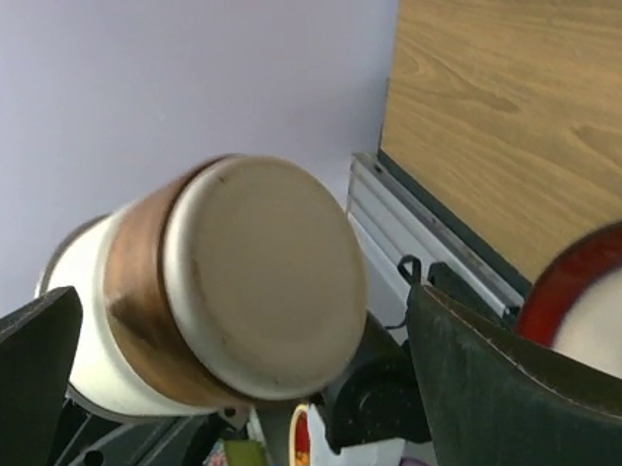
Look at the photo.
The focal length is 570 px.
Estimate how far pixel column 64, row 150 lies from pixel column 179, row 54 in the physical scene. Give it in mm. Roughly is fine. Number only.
146
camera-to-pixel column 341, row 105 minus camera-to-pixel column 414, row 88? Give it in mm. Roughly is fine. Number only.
100
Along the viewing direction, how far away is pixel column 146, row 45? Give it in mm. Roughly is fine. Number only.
517
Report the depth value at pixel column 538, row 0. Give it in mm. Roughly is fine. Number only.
354
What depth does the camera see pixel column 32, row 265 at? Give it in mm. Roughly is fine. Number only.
584
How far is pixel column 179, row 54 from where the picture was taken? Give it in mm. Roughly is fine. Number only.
530
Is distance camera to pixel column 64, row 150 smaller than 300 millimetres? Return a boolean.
False
